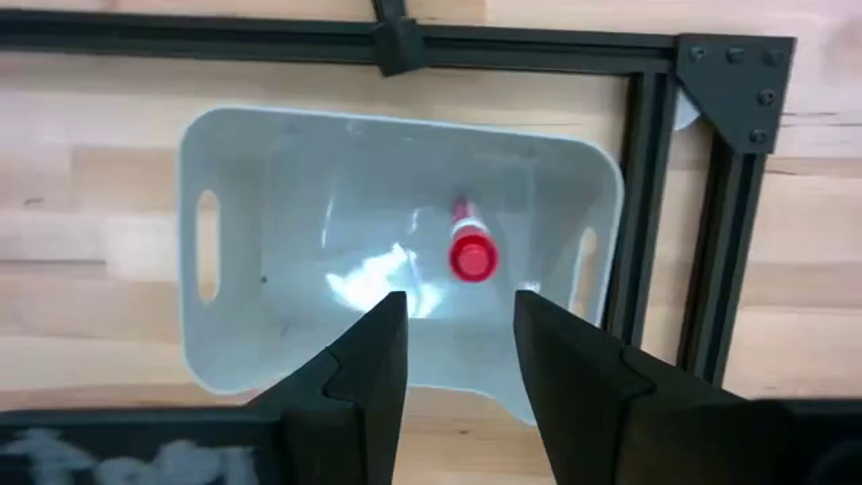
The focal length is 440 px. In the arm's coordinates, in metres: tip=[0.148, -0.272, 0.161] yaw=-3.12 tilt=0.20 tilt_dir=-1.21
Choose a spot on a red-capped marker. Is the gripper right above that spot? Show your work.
Red-capped marker: pixel (470, 253)
Spot straight below the gripper: (468, 269)
Offset right in the image ~ 0.001 m
Offset up in the image ~ 0.006 m
Image right, in the arm's axes = (cos(yaw), sin(yaw)) = (cos(-3.12), sin(-3.12)) = (-1.000, -0.022)
Image up, in the arm's axes = (-sin(yaw), cos(yaw)) = (0.022, -1.000)
Move = offset right * image right + offset up * image up = 0.001 * (-1.000, -0.022) + 0.006 * (0.022, -1.000) = (-0.001, -0.006) m
Goal = tip + move = (0.148, -0.272) + (-0.001, -0.006) = (0.147, -0.278) m
Distance to move = sqrt((-0.001)**2 + (-0.006)**2) = 0.006 m
Lined up (within 0.02 m)? 0.006 < 0.02, so yes
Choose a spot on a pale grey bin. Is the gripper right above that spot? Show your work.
Pale grey bin: pixel (243, 160)
Spot straight below the gripper: (468, 269)
Offset right in the image ~ -0.123 m
Offset up in the image ~ 0.039 m
Image right, in the arm's axes = (cos(yaw), sin(yaw)) = (cos(-3.12), sin(-3.12)) = (-1.000, -0.022)
Image up, in the arm's axes = (-sin(yaw), cos(yaw)) = (0.022, -1.000)
Move = offset right * image right + offset up * image up = -0.123 * (-1.000, -0.022) + 0.039 * (0.022, -1.000) = (0.124, -0.036) m
Goal = tip + move = (0.148, -0.272) + (0.124, -0.036) = (0.272, -0.308) m
Distance to move = sqrt(0.124**2 + (-0.036)**2) = 0.129 m
Lined up (within 0.02 m)? 0.129 >= 0.02, so no
